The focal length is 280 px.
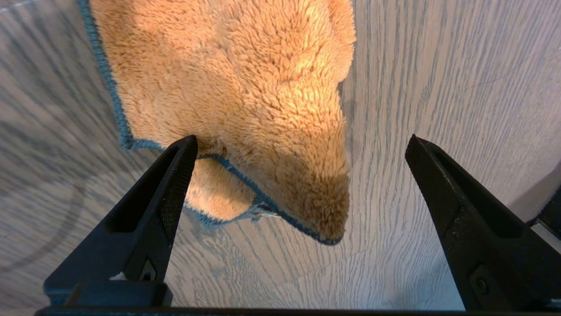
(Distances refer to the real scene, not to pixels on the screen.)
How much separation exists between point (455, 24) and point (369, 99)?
60mm

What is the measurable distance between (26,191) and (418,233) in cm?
34.9

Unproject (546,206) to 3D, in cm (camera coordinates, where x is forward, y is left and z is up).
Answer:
(37.5, -36.1, -6.8)

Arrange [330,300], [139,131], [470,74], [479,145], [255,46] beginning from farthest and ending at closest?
1. [330,300]
2. [479,145]
3. [470,74]
4. [139,131]
5. [255,46]

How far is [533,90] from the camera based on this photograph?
0.209 m

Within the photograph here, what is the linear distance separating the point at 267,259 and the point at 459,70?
0.729 ft

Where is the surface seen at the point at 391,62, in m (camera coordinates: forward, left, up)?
(0.159, -0.063, 0.054)

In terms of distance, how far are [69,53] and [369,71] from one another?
14.7 centimetres

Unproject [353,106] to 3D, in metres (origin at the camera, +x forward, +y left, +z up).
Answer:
(0.172, -0.044, 0.031)

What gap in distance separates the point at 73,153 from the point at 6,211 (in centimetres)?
5.6

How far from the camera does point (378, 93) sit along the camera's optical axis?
17.1 cm

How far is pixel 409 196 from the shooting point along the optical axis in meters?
0.261

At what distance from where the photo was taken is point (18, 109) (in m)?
0.128

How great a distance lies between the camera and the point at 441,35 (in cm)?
15.6

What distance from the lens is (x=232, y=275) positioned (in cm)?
27.5

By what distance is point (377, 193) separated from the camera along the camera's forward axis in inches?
9.62

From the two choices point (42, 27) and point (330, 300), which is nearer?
point (42, 27)

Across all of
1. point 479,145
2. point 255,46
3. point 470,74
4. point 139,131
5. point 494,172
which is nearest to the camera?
point 255,46

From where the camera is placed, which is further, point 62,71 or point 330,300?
point 330,300

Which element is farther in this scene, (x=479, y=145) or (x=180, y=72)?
(x=479, y=145)

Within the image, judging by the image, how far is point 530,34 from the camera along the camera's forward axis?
173mm

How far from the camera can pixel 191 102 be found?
121 millimetres
